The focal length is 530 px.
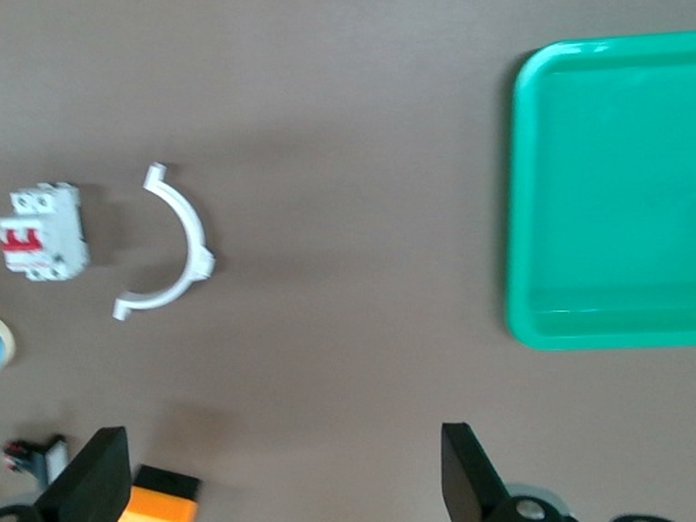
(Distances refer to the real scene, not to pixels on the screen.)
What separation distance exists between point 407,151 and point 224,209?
6.70 inches

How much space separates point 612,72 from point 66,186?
47.8cm

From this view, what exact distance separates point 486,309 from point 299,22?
0.304m

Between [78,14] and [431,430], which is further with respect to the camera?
[431,430]

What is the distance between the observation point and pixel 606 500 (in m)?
0.576

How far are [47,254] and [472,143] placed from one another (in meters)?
0.367

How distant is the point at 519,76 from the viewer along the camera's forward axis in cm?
41.9

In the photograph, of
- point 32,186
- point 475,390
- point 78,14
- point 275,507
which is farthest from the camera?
point 275,507

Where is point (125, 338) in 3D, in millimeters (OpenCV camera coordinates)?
(-220, 77, 517)

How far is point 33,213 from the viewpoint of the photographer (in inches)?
16.90

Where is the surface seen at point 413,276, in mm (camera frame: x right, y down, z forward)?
(60, 14, 496)

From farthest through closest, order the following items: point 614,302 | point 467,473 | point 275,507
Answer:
1. point 275,507
2. point 614,302
3. point 467,473

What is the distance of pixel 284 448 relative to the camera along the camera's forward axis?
21.94 inches

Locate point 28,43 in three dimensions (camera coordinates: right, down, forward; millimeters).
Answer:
(-272, -185, 428)

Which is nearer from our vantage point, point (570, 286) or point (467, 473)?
point (467, 473)

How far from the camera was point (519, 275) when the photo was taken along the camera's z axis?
472 mm

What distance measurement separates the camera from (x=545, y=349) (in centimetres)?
49.1

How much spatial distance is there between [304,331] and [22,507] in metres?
0.406

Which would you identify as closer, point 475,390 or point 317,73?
point 317,73

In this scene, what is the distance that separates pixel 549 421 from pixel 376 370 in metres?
0.182

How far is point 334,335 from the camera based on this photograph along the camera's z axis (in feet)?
1.690

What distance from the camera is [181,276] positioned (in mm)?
477

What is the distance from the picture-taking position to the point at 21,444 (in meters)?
0.549
